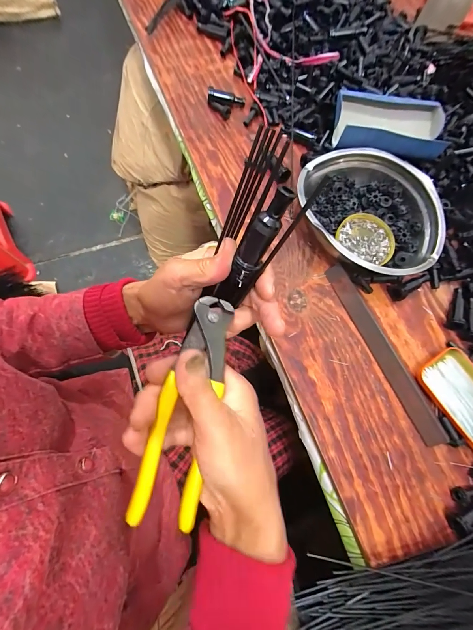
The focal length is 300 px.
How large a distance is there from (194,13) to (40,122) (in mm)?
1372

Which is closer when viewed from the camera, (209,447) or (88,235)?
(209,447)

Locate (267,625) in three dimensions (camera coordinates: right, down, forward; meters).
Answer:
(0.019, 0.194, 0.186)

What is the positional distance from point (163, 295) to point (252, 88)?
0.520 meters

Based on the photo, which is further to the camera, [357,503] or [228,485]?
[357,503]

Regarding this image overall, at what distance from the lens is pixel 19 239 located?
1.285 metres

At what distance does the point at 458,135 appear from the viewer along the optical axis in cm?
49.3

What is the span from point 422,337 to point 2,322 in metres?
0.523

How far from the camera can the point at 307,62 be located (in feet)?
1.768

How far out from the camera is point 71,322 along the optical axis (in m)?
0.294

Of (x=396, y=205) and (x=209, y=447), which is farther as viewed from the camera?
(x=396, y=205)

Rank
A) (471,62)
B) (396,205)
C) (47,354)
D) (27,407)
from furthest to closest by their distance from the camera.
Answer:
(471,62), (396,205), (47,354), (27,407)

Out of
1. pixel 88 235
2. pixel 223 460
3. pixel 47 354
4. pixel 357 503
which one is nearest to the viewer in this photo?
pixel 223 460

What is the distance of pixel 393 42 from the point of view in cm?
63.0

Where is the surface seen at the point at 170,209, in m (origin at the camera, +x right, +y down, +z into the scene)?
(-0.217, -0.350, 0.984)

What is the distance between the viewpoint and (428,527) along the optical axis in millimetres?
357

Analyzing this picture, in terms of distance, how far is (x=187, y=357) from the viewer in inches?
8.26

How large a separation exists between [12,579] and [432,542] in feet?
1.377

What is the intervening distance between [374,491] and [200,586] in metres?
0.251

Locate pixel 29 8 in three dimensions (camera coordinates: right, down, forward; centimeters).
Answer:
(-123.6, -183.3, 178.3)

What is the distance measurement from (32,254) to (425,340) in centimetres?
145.7

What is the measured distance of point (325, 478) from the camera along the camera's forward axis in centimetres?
38.0

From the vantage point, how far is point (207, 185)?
0.482 m
